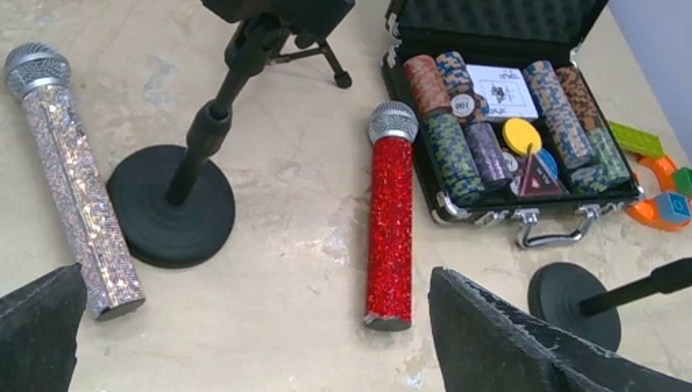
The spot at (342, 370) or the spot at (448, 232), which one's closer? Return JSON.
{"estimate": "spot at (342, 370)"}

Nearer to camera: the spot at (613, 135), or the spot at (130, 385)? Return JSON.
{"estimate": "spot at (130, 385)"}

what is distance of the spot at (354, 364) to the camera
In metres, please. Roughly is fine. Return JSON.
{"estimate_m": 0.50}

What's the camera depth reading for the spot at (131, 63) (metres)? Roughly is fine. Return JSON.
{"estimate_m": 0.53}

